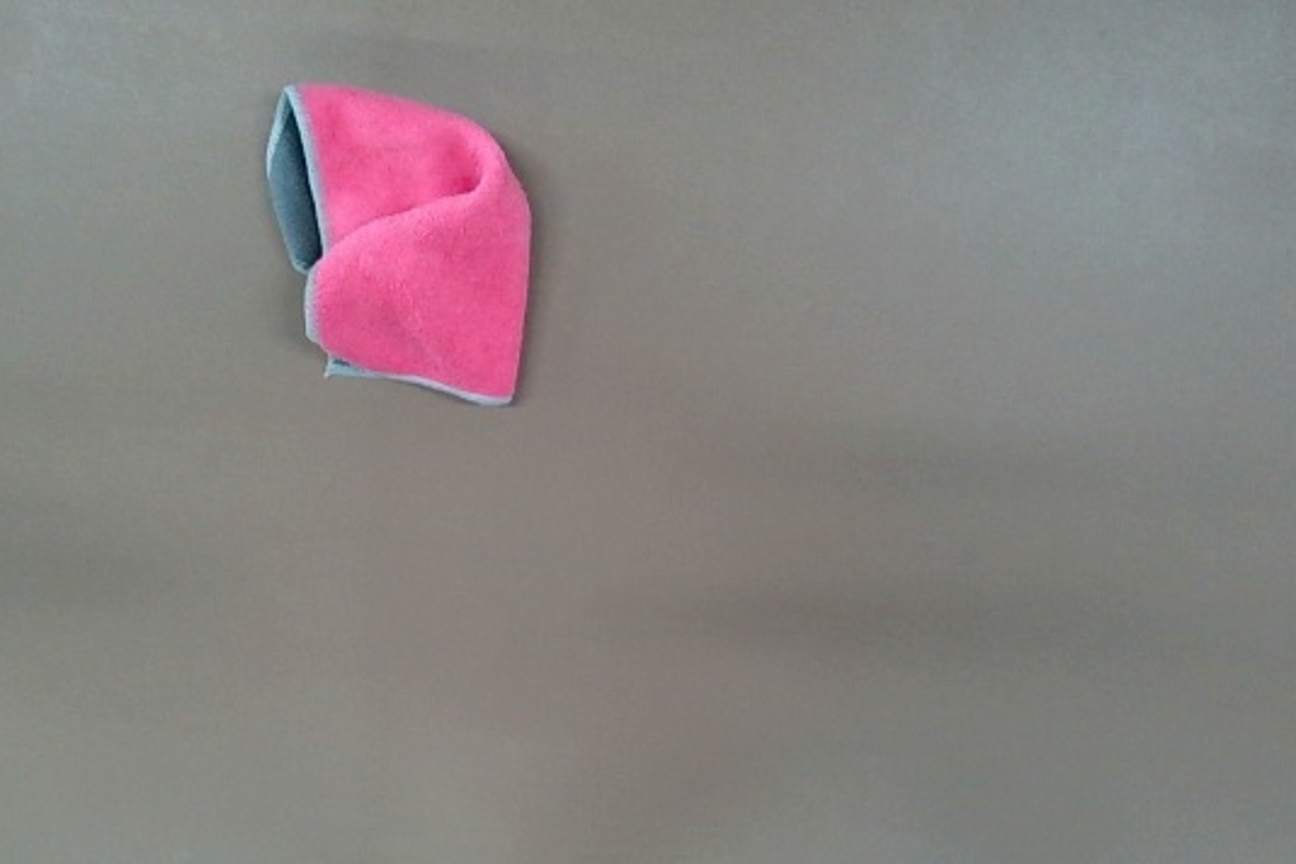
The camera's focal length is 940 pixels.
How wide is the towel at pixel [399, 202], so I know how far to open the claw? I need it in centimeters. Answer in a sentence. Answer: Width-wise, the towel at pixel [399, 202] comes in at 13.5 centimetres.
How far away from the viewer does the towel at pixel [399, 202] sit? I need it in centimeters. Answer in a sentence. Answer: In camera coordinates, the towel at pixel [399, 202] has a depth of 50.0 centimetres.
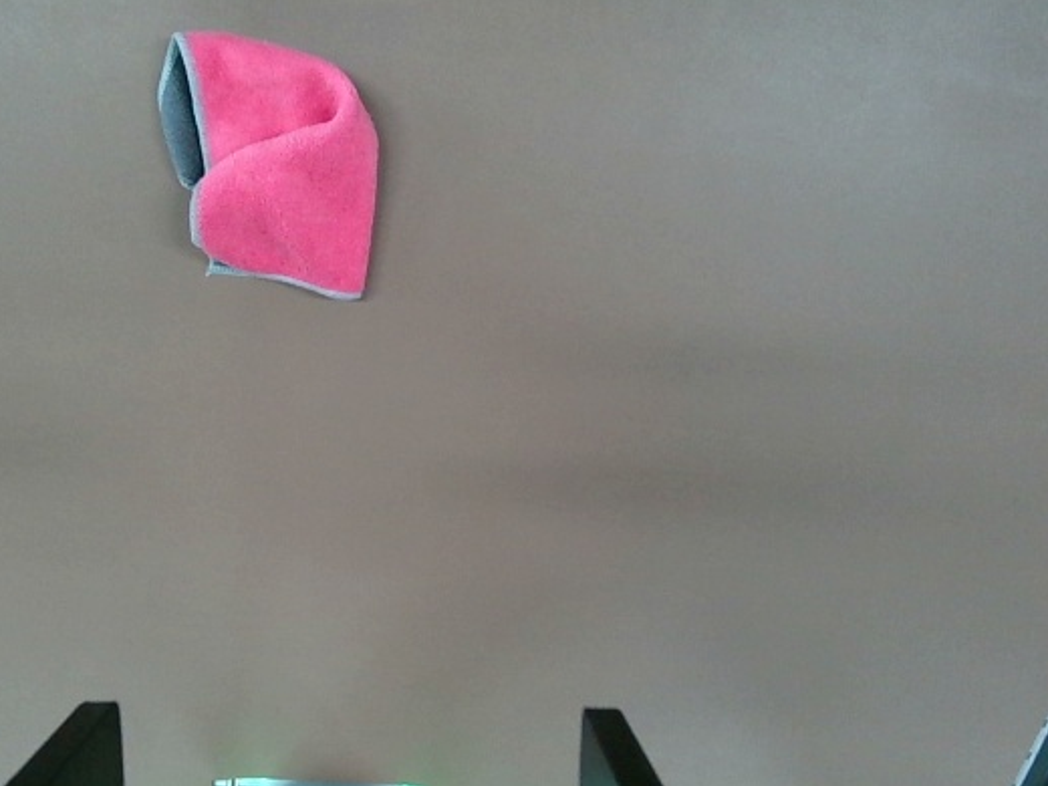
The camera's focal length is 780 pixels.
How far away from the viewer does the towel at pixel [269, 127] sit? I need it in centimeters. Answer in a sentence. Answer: In camera coordinates, the towel at pixel [269, 127] has a depth of 49.8 centimetres.
